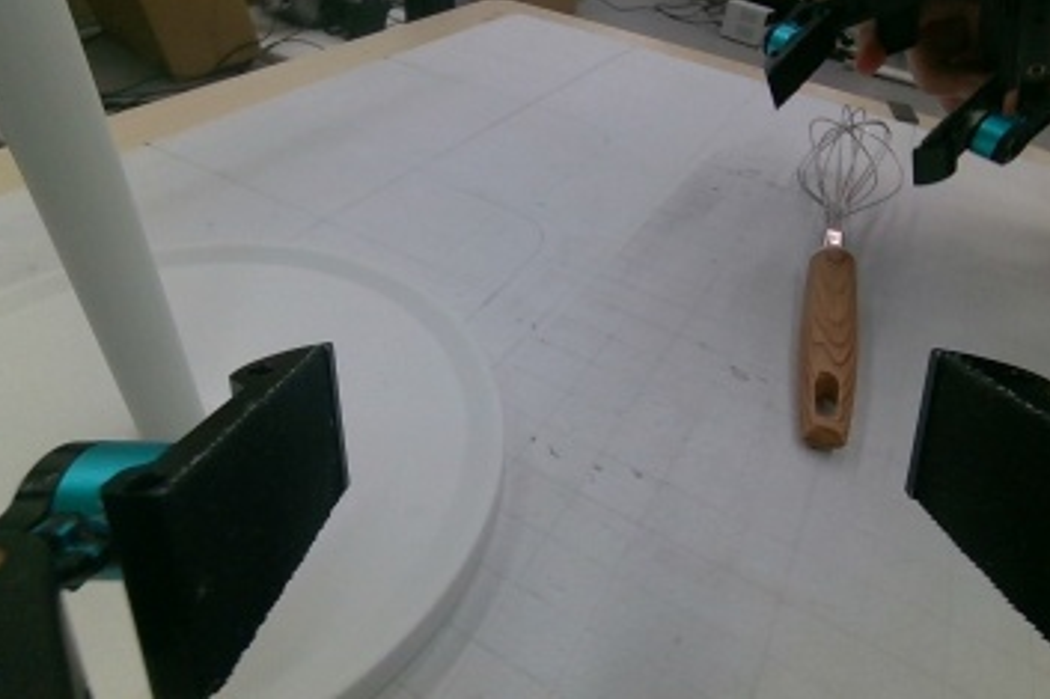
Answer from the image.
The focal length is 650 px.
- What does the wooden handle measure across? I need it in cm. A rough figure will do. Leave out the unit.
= 2
